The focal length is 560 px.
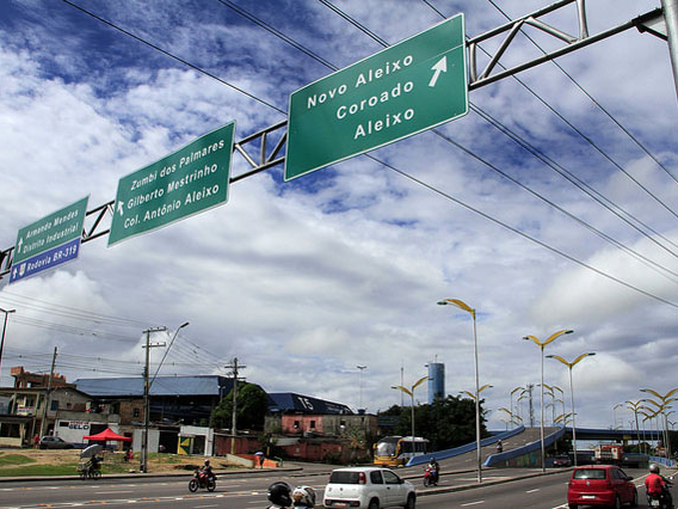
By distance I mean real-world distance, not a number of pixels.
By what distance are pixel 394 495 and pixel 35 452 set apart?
39.9 meters

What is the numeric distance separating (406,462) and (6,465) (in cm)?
3700

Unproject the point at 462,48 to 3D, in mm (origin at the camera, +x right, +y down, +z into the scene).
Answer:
(1594, -2661, 7176)

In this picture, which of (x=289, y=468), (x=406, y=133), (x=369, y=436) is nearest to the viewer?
(x=406, y=133)

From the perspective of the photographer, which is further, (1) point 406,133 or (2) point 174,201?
(2) point 174,201

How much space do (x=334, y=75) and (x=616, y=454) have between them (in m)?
61.4

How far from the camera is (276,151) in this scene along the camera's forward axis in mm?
9606

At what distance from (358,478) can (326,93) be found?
43.5 feet

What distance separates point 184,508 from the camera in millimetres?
18650

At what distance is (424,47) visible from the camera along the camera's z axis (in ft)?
24.8

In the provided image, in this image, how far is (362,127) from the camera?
8014 millimetres

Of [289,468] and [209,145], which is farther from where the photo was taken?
[289,468]

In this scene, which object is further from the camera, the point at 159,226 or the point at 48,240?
the point at 48,240

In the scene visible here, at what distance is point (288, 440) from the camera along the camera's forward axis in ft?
217

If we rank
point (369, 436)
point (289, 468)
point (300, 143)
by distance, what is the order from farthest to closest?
point (369, 436), point (289, 468), point (300, 143)

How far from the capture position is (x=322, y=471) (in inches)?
1952

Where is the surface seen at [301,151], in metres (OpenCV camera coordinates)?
(-0.60, -1.66, 8.91)

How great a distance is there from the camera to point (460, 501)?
75.2 ft

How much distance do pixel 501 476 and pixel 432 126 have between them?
4073cm

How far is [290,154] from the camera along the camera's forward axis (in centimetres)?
907

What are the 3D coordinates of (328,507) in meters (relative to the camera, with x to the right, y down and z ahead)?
(-0.32, 7.85, 17.32)

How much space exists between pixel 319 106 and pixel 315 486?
26.1 metres

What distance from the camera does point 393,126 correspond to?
7.68 metres
